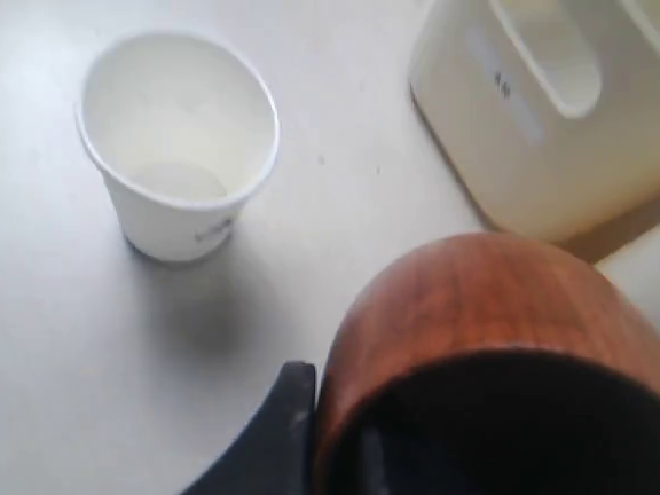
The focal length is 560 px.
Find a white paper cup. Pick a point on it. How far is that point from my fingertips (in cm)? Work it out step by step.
Where the fingertips would meet: pixel (332, 400), depth ≈ 12.0 cm
White paper cup: pixel (178, 119), depth ≈ 26.4 cm
Forward = object depth − fingertip depth = 26.4 − 12.0 = 14.4 cm
Right of the fingertips ≈ -7.3 cm
Down from the fingertips ≈ -9.3 cm
Straight-line distance = √(forward² + right² + down²) = √(14.4² + (-7.3)² + (-9.3)²) = 18.6 cm
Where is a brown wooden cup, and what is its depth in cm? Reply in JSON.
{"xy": [513, 352], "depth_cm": 7.9}
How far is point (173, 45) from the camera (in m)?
0.226
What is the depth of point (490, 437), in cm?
12.8
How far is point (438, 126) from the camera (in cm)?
33.8
